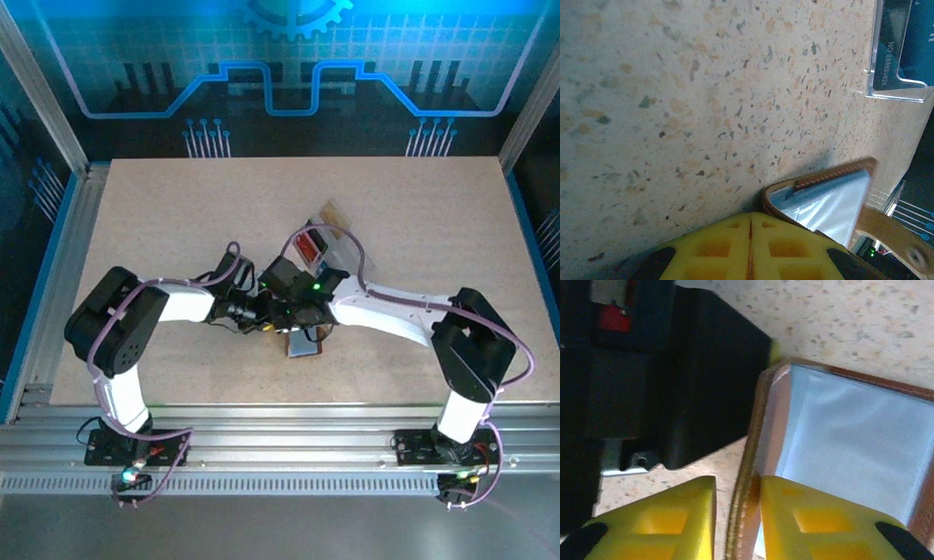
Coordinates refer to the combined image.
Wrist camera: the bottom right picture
### Along the line the hand is pointing, how far ahead of the fingertips does the card holder at <858, 436> lie? Use mm.
50 millimeters

### What lateral offset separates the card holder at <858, 436> from the gripper's fingertips? Use mm.
right 58 millimeters

